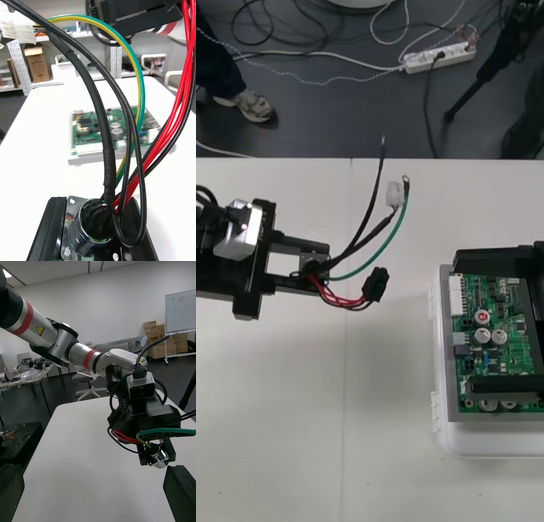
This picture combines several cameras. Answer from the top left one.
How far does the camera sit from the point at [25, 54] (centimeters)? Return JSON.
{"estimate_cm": 218.4}
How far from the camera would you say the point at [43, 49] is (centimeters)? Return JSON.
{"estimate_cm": 241.7}
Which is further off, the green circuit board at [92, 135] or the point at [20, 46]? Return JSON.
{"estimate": "point at [20, 46]"}
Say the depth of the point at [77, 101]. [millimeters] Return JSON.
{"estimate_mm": 763}
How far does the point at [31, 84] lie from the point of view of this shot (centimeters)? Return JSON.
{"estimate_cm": 243.3}
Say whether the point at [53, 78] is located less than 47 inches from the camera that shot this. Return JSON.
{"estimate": false}
